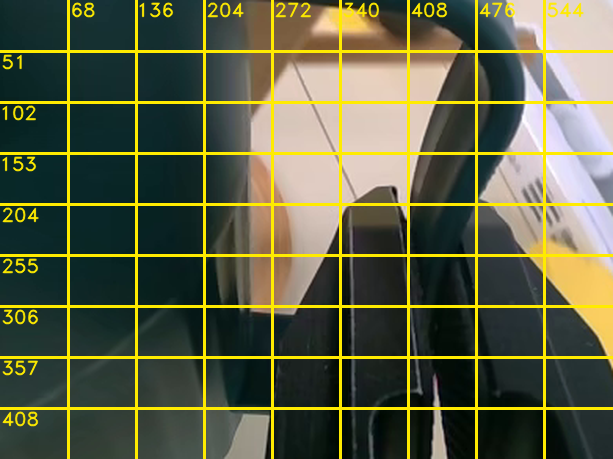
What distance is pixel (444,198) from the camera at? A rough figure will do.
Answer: From the look of it, pixel (444,198) is 70 millimetres from the camera.
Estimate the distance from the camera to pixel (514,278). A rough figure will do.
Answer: The distance between the lens and pixel (514,278) is 69 millimetres.
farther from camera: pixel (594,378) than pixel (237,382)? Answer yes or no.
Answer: No.
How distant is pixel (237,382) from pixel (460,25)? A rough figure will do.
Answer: The straight-line distance between pixel (460,25) and pixel (237,382) is 68 millimetres.
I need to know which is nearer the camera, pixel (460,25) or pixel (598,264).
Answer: Of pixel (460,25) and pixel (598,264), the camera is closer to pixel (460,25).
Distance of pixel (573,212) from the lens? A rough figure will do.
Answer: The photo places pixel (573,212) at a depth of 332 millimetres.
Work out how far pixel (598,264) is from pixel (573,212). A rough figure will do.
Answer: Pixel (598,264) and pixel (573,212) sit about 38 millimetres from each other.
